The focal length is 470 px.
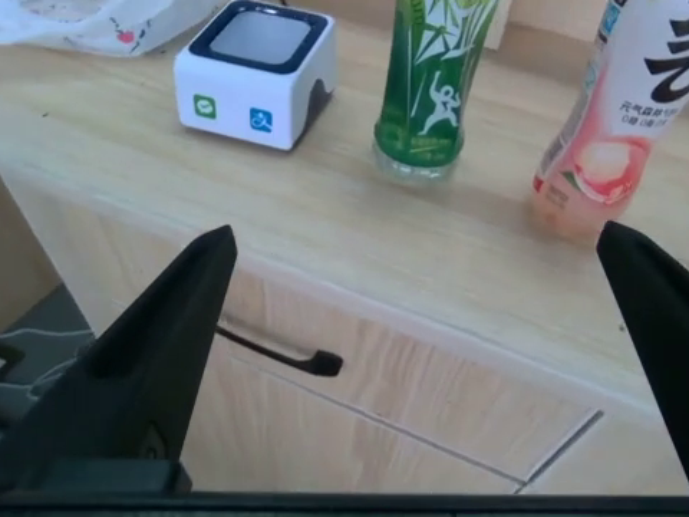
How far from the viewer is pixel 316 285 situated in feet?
1.081

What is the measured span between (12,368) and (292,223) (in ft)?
4.580

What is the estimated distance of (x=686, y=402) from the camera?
0.085 meters

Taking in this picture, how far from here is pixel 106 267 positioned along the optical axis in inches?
16.58

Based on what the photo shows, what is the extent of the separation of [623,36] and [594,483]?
31.4cm

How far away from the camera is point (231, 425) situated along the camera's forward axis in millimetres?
637

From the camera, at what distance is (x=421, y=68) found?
0.297m

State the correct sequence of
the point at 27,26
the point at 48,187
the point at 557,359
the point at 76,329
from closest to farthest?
the point at 557,359 < the point at 48,187 < the point at 27,26 < the point at 76,329

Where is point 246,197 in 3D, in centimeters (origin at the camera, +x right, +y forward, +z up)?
(-7.6, 37.9, 4.8)

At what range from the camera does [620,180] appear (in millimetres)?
284

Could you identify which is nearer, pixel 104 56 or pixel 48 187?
pixel 48 187

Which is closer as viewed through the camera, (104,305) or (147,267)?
(147,267)

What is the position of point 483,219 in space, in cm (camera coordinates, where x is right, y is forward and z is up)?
(11.2, 36.9, 3.2)

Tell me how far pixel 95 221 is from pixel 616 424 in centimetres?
40.0

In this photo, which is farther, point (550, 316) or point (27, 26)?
point (27, 26)

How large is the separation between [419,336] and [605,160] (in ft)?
0.536

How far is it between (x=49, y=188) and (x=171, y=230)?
10.9cm

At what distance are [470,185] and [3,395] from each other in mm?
1444

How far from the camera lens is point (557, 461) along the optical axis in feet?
1.119

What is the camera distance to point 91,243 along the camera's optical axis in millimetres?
401

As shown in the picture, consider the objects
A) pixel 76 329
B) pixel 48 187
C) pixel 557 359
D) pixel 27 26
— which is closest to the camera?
pixel 557 359

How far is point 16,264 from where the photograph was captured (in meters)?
1.367

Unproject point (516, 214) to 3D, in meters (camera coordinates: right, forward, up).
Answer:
(0.141, 0.372, 0.036)
